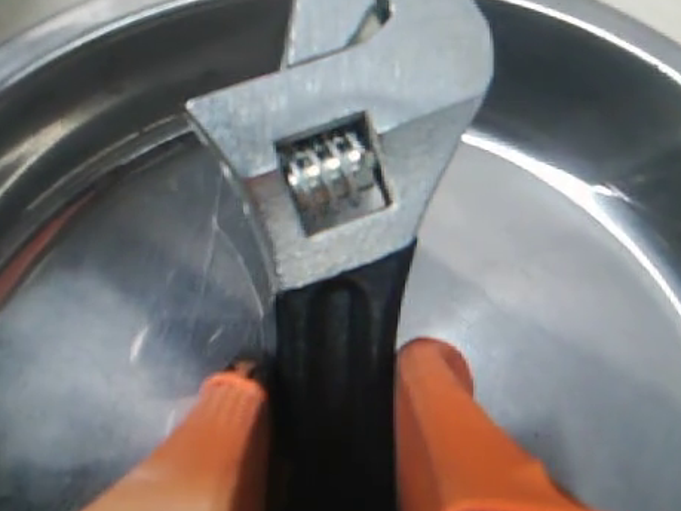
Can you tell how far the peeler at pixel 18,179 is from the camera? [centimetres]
Not visible.
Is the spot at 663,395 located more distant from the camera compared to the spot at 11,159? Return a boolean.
True
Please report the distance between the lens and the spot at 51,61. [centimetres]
14.1 cm.
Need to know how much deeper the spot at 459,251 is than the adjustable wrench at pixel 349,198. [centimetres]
7.4 cm.
